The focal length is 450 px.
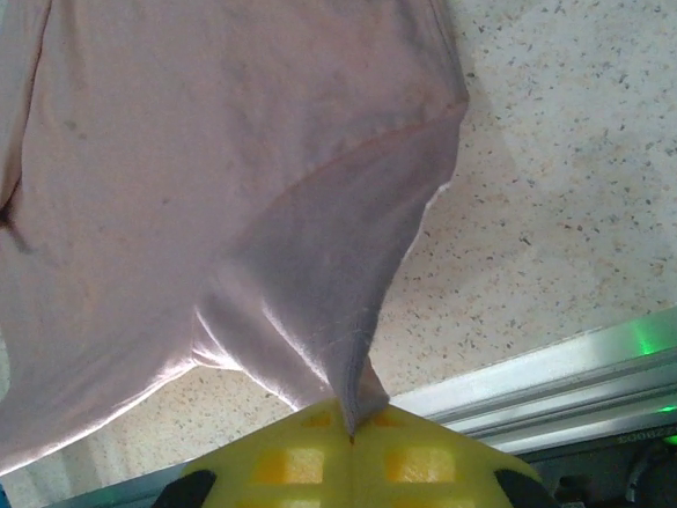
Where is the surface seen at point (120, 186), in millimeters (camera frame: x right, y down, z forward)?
(-188, -58, 394)

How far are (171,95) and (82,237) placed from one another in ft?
0.597

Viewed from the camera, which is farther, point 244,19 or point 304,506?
point 244,19

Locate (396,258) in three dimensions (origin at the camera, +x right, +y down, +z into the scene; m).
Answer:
(0.030, 0.002, 0.230)

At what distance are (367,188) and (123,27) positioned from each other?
254mm

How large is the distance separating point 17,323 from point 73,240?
170 millimetres

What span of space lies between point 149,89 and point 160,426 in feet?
1.004

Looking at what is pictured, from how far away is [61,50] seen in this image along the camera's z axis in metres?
0.391

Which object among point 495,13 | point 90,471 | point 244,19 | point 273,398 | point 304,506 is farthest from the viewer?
point 90,471

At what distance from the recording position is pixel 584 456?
243 millimetres

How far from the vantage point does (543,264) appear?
0.237m

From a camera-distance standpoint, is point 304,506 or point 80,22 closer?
point 304,506

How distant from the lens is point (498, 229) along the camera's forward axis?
0.245 meters

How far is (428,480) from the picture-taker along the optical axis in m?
0.068

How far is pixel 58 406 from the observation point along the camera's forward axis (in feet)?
1.537

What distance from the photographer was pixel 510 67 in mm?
227

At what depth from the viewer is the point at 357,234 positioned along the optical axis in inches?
9.68

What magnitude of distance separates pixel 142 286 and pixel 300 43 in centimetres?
25.1

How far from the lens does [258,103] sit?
0.306 m

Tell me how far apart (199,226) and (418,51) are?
0.207 meters

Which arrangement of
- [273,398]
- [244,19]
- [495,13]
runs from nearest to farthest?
[495,13] → [244,19] → [273,398]

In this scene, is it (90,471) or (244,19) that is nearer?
(244,19)

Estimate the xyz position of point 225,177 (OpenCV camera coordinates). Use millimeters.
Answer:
(-82, -56, 332)
